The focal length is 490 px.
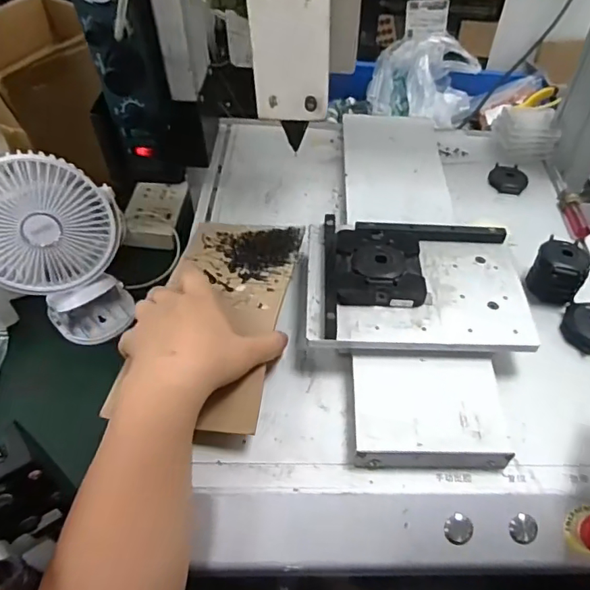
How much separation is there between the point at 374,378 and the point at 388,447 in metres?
0.063

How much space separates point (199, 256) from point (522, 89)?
744 mm

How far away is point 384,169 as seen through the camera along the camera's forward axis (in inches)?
23.64

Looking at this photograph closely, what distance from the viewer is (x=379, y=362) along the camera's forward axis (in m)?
0.408

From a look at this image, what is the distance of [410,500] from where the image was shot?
350 mm

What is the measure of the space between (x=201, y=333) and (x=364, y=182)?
311 millimetres

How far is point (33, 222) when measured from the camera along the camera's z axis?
1.864 feet

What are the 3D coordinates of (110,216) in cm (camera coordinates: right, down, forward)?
(-20.9, -8.6, 60.6)

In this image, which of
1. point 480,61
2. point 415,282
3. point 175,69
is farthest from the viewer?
point 480,61

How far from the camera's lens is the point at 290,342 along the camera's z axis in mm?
451

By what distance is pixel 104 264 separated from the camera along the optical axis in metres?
0.628

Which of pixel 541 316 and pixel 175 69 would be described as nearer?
pixel 541 316

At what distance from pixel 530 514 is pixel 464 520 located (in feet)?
0.175

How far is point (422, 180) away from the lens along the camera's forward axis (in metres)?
0.585

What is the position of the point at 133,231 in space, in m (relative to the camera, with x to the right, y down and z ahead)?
(-0.227, -0.086, 0.749)

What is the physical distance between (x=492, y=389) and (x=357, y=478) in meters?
0.134

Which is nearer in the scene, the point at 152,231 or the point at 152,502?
the point at 152,502

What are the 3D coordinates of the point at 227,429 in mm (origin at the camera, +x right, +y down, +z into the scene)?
(-49, 102, 365)

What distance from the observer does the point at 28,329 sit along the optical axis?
2.073ft

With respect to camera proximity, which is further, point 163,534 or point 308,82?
point 308,82

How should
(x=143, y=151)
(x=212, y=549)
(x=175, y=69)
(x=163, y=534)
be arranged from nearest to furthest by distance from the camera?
(x=163, y=534)
(x=212, y=549)
(x=175, y=69)
(x=143, y=151)

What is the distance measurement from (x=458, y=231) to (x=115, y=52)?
0.377m

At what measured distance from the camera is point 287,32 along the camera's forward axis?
1.184 feet
